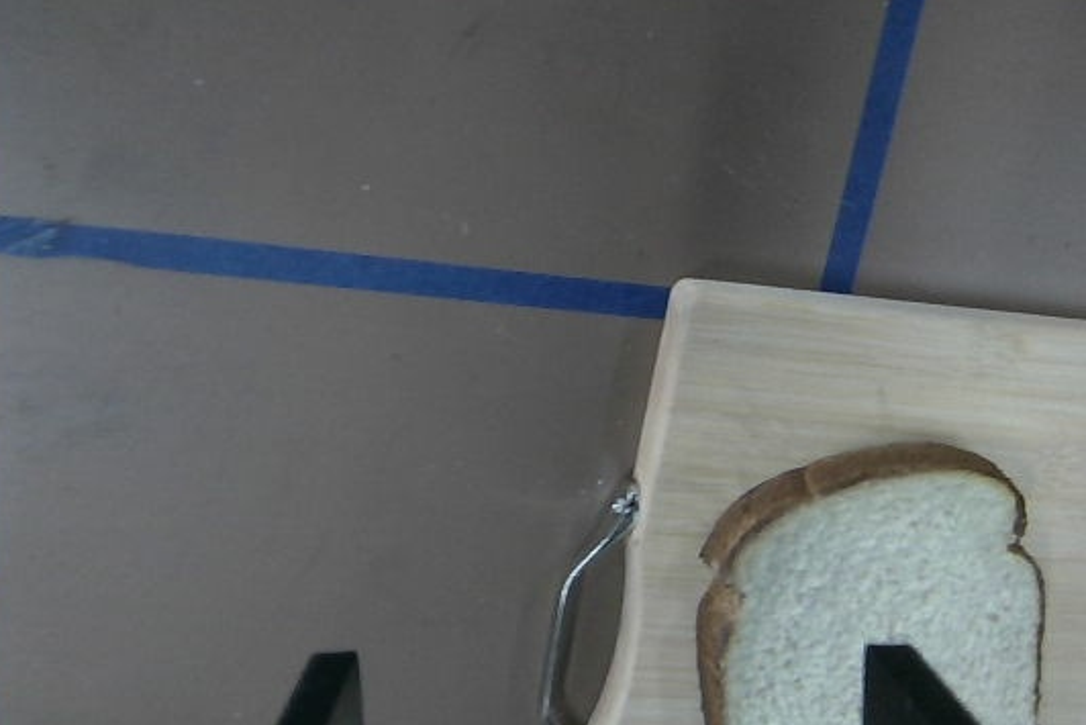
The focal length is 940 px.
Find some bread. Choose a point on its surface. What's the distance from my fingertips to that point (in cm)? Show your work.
Where the fingertips would meet: at (608, 685), depth ≈ 16.0 cm
Bread: at (870, 546), depth ≈ 27.4 cm
Ahead = object depth - fingertip depth = 27.4 - 16.0 = 11.4 cm
Right of the fingertips ≈ 8.4 cm
Down from the fingertips ≈ 0.3 cm
Distance = sqrt(ahead^2 + right^2 + down^2) = sqrt(11.4^2 + 8.4^2 + 0.3^2) = 14.2 cm
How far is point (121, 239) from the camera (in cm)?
24.7
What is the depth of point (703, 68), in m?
0.25
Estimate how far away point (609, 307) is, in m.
0.27
